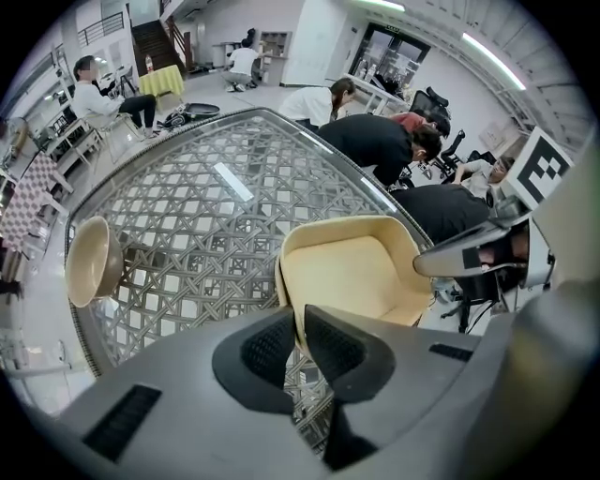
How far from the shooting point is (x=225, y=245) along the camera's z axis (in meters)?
0.176

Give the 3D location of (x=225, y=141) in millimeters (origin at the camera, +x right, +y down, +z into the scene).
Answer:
(-157, -210, 254)

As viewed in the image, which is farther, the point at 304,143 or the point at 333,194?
the point at 304,143

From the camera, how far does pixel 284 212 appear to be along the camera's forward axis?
0.215m

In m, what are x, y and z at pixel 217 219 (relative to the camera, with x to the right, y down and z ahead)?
(-0.116, -0.025, 0.187)

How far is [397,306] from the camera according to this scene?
0.141 meters

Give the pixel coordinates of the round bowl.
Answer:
(92, 261)

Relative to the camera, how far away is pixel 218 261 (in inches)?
6.54

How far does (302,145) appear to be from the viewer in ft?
0.944

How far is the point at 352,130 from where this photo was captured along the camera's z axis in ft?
1.867

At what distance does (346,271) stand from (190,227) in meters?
0.213

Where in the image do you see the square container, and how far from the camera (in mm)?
(361, 272), 147 mm

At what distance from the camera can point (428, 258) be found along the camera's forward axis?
117 millimetres

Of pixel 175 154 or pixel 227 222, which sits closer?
pixel 227 222

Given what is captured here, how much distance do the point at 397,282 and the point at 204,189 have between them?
31.1 centimetres

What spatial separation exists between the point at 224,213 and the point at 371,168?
30.23 inches

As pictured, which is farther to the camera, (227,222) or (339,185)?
(339,185)

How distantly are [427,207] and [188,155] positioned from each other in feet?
2.764

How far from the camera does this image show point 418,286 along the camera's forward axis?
0.445 ft

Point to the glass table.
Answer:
(216,202)
